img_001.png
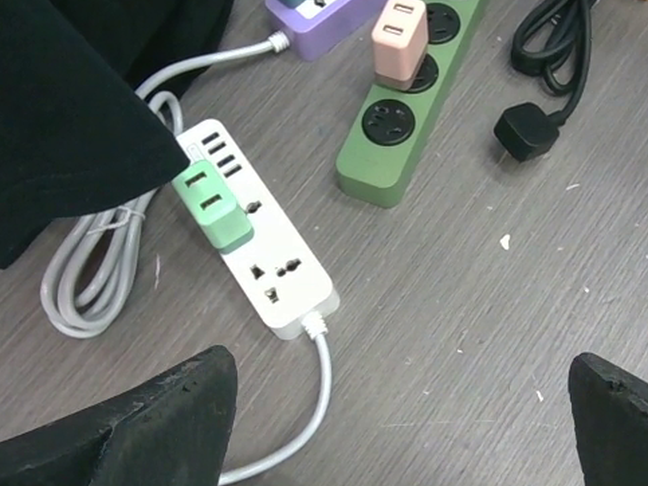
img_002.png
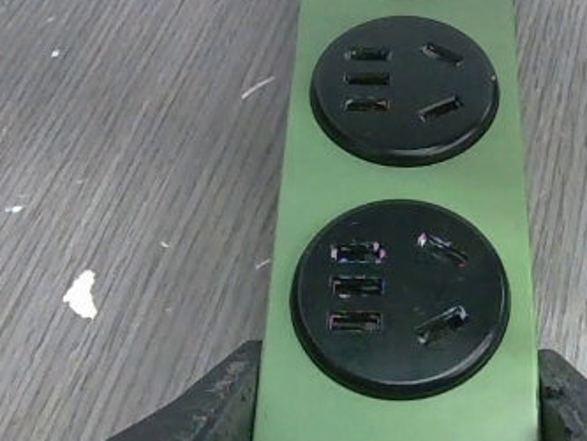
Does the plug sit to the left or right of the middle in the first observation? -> Right.
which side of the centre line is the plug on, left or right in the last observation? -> Right.
